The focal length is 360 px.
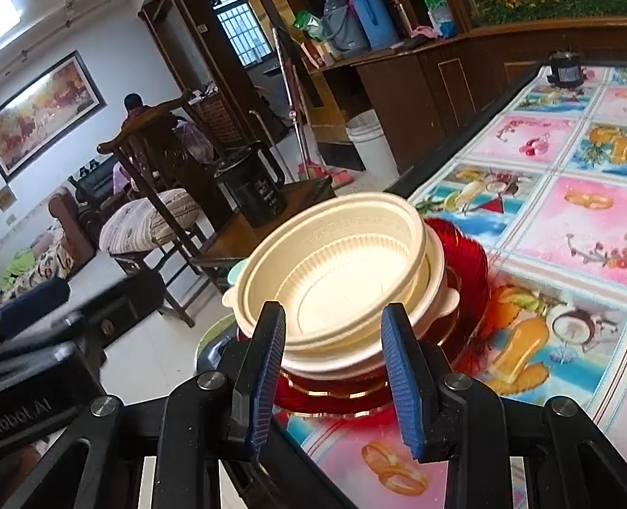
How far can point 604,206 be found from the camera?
0.263 m

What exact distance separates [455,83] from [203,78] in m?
3.993

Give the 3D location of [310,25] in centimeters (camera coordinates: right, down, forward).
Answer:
(-3.0, -128.2, 175.0)

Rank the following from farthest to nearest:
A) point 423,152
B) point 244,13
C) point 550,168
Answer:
point 244,13, point 423,152, point 550,168

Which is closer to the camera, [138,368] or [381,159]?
[138,368]

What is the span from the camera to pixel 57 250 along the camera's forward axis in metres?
3.618

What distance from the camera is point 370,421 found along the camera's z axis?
233 millimetres

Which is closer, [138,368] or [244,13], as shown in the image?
[138,368]

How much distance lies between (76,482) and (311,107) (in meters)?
2.504

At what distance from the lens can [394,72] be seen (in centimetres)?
151.5

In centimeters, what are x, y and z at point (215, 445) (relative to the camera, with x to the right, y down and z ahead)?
(-2.1, 4.1, 6.7)

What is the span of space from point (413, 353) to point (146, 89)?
5.407 meters

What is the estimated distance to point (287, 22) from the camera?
1.895 meters

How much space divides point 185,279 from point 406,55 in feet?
5.901

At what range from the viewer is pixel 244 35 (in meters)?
4.444

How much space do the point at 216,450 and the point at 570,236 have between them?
0.323 metres

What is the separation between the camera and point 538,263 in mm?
265

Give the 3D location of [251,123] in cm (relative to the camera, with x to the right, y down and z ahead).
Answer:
(-68.8, -141.0, 371.1)

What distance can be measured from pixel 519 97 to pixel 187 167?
3.598ft

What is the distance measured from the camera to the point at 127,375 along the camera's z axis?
1727mm

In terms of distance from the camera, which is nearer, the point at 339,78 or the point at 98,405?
the point at 98,405

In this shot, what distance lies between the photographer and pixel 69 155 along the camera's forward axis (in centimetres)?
393.1

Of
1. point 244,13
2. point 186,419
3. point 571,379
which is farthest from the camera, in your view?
point 244,13
